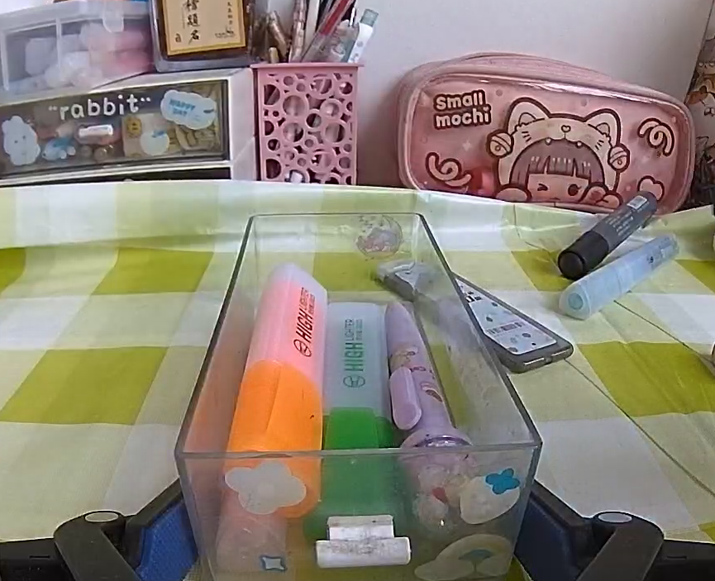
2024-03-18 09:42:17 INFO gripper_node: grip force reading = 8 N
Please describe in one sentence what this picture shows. A clear plastic container holding highlighters and a pen is seen in front of a checkered tablecloth, with other stationery, a pink pencil case and storage boxes further back.
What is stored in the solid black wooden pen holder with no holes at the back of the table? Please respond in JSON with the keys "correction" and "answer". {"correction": "The holder at the back is pink and has a pattern of round holes; it is not solid black.", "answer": "It holds several pens or similar slender items."}
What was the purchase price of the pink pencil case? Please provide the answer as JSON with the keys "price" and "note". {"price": null, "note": "The price cannot be determined from the photo."}
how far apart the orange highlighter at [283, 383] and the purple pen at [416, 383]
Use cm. 3.9
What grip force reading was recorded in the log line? 8 N
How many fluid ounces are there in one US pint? There are 16 US fluid ounces in one US pint.
